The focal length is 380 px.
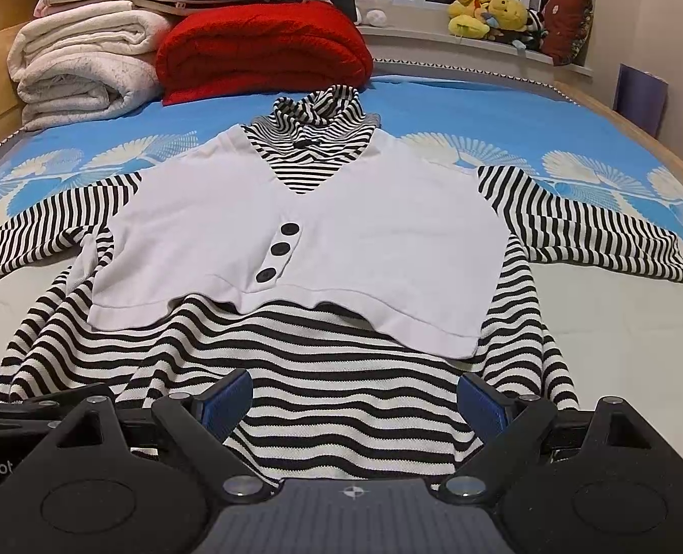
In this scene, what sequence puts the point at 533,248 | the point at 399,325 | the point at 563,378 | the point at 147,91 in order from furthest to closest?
the point at 147,91
the point at 533,248
the point at 399,325
the point at 563,378

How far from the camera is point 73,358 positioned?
0.233 meters

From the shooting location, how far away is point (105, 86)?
0.808 metres

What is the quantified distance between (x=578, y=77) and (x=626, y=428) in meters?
1.684

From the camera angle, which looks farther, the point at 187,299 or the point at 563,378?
the point at 187,299

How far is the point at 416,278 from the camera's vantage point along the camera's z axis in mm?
296

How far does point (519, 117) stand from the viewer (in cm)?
82.5

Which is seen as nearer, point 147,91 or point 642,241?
point 642,241

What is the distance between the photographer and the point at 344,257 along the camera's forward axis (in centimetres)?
31.9

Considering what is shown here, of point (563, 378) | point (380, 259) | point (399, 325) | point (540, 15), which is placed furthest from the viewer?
point (540, 15)

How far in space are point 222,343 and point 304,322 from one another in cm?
6.2

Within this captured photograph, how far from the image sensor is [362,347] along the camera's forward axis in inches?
10.16

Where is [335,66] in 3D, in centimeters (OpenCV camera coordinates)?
(-1.9, -53.0, 84.9)

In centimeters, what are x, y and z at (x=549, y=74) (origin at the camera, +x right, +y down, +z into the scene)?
(83.9, -83.8, 121.4)

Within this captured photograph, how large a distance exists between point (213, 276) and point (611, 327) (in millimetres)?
383

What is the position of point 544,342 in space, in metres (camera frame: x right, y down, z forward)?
(0.139, 0.044, 0.231)

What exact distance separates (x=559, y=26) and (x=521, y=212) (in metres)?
1.318

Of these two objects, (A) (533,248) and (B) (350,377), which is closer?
(B) (350,377)

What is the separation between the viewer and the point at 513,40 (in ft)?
4.024

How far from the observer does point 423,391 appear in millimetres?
231

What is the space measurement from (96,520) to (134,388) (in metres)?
0.195

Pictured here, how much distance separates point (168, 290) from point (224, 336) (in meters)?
0.077

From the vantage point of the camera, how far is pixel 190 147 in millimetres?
633
